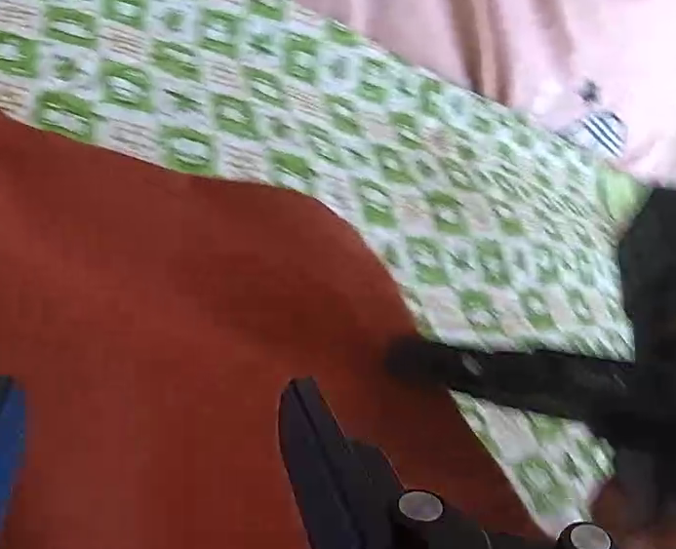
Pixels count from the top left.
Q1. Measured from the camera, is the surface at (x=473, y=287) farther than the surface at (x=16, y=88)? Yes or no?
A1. Yes

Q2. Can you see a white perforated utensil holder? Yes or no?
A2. No

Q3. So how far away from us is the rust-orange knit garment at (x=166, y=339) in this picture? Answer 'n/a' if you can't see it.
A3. 22 cm

